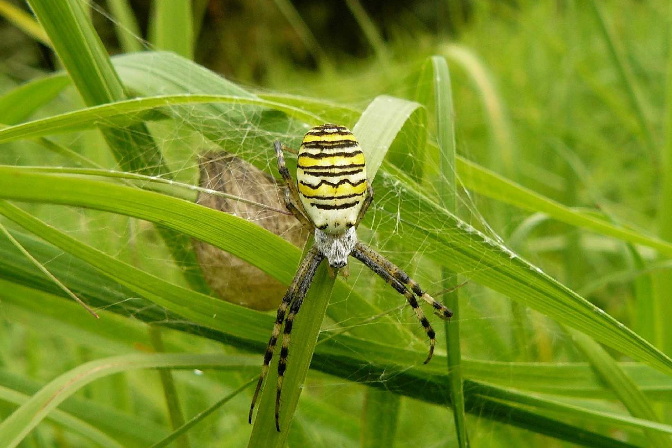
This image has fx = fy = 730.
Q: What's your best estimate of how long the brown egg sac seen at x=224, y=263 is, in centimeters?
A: 1.8 cm
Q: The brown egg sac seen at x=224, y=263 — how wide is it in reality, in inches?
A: 0.5 in
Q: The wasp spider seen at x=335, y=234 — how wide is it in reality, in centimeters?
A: 2.3 cm
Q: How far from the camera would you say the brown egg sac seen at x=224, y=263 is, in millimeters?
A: 82 mm
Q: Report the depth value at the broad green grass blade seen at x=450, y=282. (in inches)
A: 3.4 in
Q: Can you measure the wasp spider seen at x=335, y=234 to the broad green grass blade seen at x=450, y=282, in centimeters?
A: 1.6 cm
